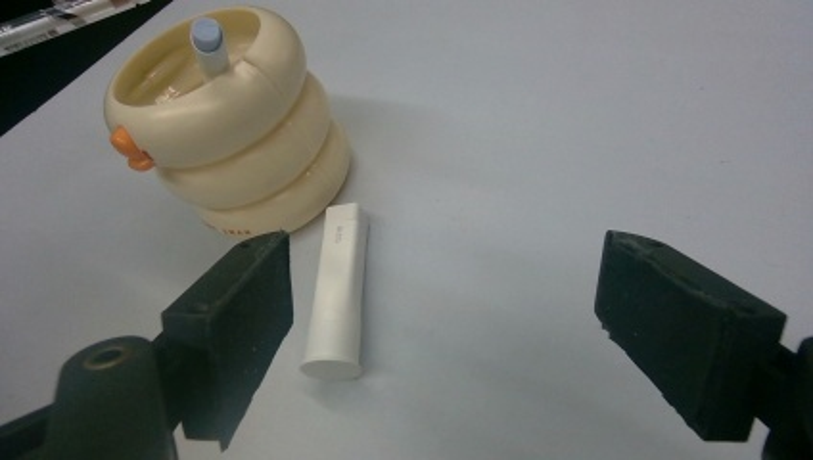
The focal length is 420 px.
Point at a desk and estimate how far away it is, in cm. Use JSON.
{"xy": [576, 115], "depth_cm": 24.5}
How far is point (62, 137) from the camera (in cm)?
38.8
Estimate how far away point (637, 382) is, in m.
0.161
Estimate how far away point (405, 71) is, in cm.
31.2
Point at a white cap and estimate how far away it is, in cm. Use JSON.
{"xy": [338, 288], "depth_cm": 19.3}
